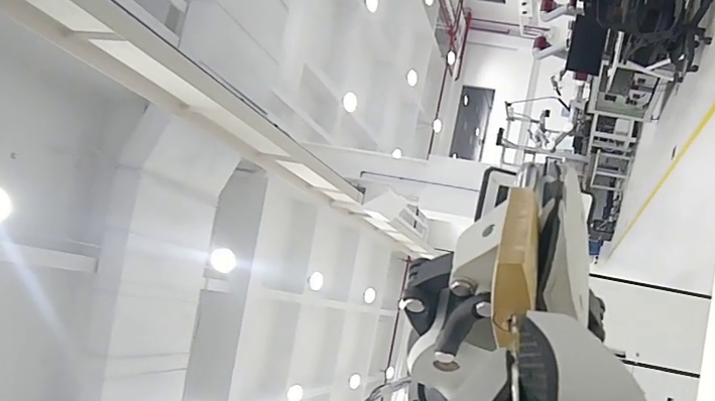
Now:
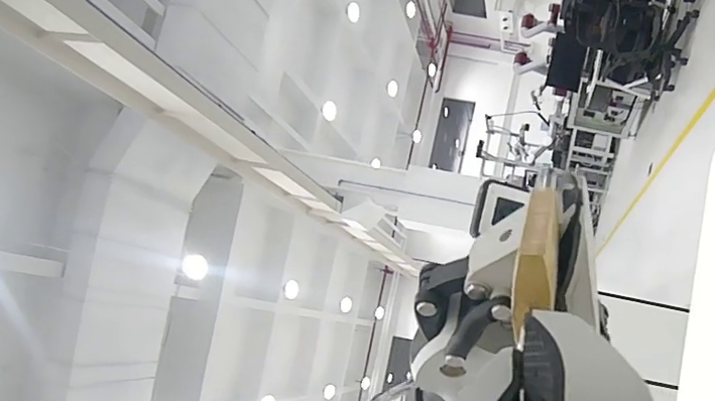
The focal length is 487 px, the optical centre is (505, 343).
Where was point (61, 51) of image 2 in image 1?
[86, 50]
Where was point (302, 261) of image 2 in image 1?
[326, 253]
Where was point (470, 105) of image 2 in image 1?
[490, 92]
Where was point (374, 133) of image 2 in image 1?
[395, 123]
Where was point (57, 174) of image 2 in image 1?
[87, 172]
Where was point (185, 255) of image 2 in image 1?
[212, 249]
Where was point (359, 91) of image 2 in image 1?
[379, 81]
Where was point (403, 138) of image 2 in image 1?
[424, 128]
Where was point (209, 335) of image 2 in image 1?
[236, 326]
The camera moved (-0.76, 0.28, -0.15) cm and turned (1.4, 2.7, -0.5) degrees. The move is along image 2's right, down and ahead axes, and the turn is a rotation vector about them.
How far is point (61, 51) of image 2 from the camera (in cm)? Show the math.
In image 1: (86, 50)
Lens distortion: too large to triangulate
Depth ≈ 280.9 cm
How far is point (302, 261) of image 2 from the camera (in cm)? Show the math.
In image 1: (326, 253)
Lens distortion: small
Corrected for the turn = (326, 253) rotated by (-1.4, -2.7, 0.5) degrees = (301, 262)
Disparity in x = 301 − 302 = -1 px, too small to triangulate
Depth ≈ 579.8 cm
